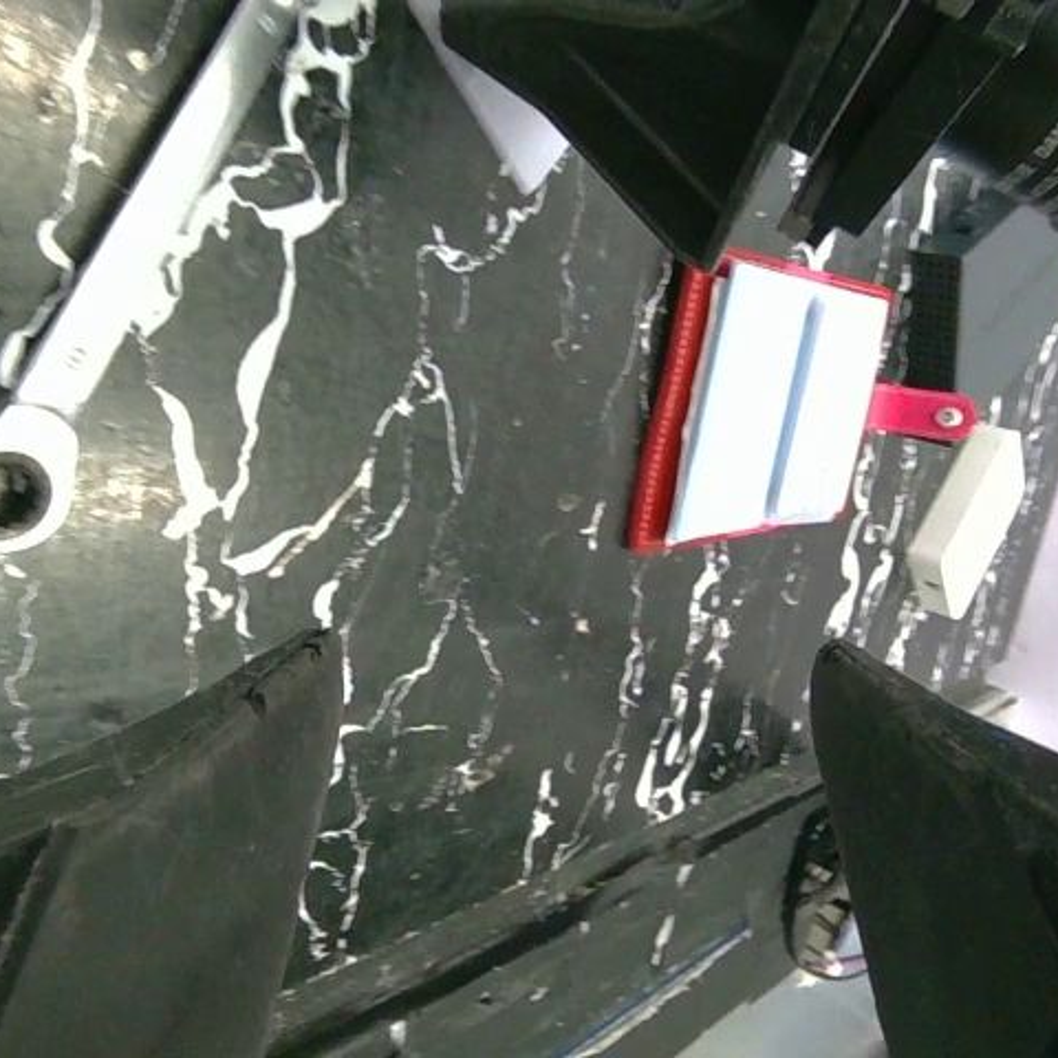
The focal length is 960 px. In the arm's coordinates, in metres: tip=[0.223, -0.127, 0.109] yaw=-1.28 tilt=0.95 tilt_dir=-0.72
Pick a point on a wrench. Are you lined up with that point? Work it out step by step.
Wrench: pixel (3, 474)
Spot straight below the gripper: (231, 497)
Gap right in the picture ≈ -0.043 m
Gap up in the picture ≈ 0.017 m
Picture right, in the arm's axes = (cos(yaw), sin(yaw)) = (cos(-1.28), sin(-1.28)) = (0.287, -0.958)
Picture up, in the arm's axes = (-sin(yaw), cos(yaw)) = (0.958, 0.287)
Move = gap right * picture right + gap up * picture up = -0.043 * (0.287, -0.958) + 0.017 * (0.958, 0.287) = (0.004, 0.046) m
Target = tip + move = (0.223, -0.127) + (0.004, 0.046) = (0.227, -0.081) m
Length of the move = sqrt(0.004^2 + 0.046^2) = 0.046 m
Lined up (within 0.02 m)? 0.046 >= 0.02, so no
